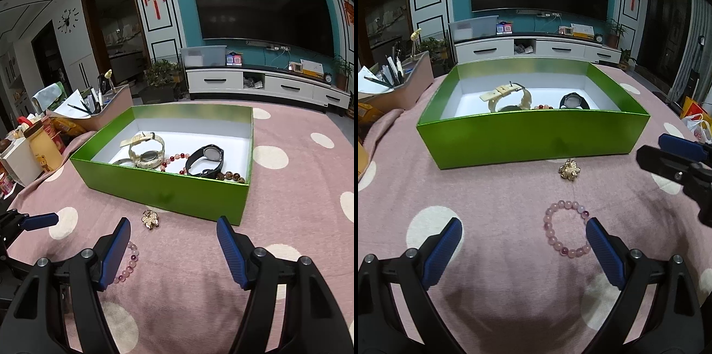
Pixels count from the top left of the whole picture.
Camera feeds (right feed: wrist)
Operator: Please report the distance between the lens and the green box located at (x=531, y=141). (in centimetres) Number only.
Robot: 18
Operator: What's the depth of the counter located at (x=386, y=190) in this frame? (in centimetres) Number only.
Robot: 16
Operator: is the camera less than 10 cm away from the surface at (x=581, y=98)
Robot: no
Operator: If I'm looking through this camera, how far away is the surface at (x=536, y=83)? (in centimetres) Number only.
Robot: 31
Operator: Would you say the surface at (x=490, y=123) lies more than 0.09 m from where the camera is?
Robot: yes
